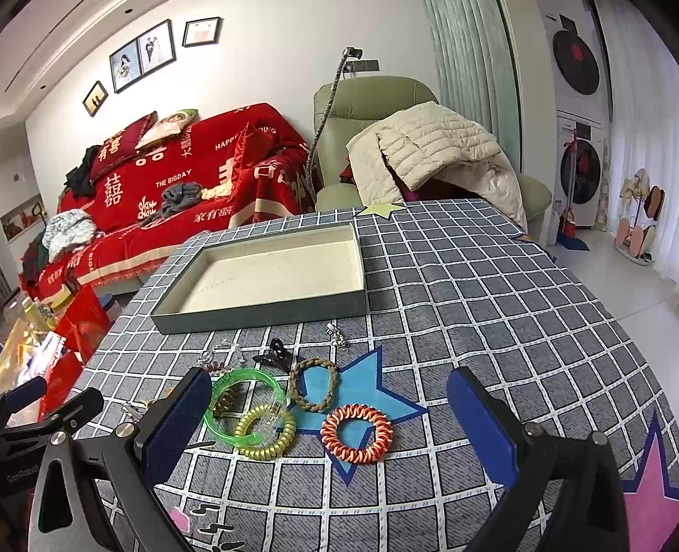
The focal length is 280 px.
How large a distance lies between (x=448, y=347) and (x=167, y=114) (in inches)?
94.52

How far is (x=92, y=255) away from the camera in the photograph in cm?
124.6

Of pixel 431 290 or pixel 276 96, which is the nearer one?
pixel 431 290

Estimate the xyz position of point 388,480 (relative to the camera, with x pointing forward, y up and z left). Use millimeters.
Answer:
(158, -145, -37)

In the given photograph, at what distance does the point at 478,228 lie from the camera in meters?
0.483

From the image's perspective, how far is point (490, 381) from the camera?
211 mm

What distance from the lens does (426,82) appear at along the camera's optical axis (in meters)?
1.568

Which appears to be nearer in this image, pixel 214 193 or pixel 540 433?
pixel 540 433

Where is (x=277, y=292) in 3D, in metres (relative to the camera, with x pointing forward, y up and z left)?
(0.379, -0.023, 0.086)

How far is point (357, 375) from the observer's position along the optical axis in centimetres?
24.8

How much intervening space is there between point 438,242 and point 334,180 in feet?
2.897

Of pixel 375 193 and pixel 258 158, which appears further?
pixel 258 158

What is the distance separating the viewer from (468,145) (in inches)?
29.99

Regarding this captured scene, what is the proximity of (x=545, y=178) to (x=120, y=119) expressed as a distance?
10.271 ft

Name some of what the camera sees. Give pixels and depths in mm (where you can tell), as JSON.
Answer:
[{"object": "empty tray", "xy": [263, 314], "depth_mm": 313}, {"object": "yellow coil tie", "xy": [266, 431]}, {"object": "orange spiral hair tie", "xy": [356, 433]}, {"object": "braided bracelet", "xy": [313, 383]}]

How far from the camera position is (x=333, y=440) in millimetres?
184

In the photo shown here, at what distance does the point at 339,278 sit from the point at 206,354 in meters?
0.206

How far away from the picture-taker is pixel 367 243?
478mm
